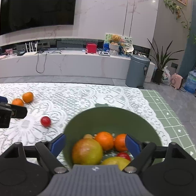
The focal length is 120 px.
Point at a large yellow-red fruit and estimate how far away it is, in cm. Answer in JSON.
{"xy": [87, 153], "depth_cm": 21.2}
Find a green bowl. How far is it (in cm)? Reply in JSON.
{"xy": [113, 116], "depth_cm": 29.6}
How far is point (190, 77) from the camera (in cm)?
164.4
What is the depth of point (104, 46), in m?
1.583
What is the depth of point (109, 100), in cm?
45.9
